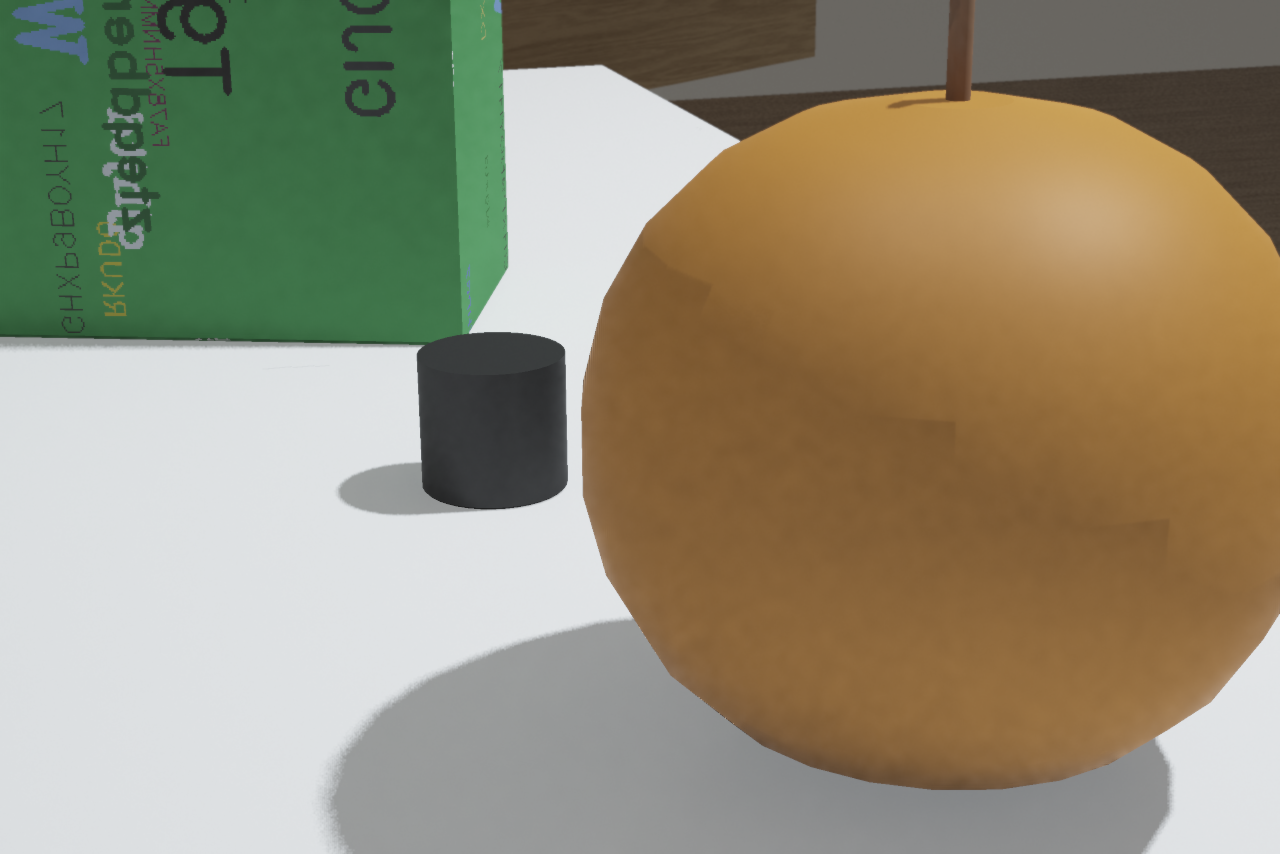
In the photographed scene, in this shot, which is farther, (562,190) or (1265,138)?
(1265,138)

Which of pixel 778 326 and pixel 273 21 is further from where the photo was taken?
pixel 273 21

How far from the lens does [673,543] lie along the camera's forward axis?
7.45 inches

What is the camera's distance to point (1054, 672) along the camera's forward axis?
0.181 m

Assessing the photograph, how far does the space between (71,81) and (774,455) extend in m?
0.222

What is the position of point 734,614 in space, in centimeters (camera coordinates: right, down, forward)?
(0.9, 1.8, 18.6)

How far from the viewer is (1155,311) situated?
0.178 m

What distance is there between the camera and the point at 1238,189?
3993 millimetres

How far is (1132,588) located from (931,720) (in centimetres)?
2.2

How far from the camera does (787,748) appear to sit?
0.656 ft

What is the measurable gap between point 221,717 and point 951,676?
91mm

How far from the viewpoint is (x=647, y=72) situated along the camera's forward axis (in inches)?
203.30

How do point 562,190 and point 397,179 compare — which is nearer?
point 397,179

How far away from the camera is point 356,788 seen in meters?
0.213

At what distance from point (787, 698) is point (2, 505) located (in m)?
0.150

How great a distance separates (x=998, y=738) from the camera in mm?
187

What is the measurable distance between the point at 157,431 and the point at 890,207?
17.6cm

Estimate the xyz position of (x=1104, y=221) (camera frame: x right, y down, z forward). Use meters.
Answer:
(0.042, -0.019, 0.181)

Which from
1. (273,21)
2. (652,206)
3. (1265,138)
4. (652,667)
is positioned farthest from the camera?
(1265,138)

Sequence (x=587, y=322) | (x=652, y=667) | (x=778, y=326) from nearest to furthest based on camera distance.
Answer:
1. (x=778, y=326)
2. (x=652, y=667)
3. (x=587, y=322)

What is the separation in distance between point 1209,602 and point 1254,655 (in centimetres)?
6.5

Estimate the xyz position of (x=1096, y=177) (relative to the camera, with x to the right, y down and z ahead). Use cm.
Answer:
(4.3, -2.3, 18.6)

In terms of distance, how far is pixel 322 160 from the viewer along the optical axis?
0.359m
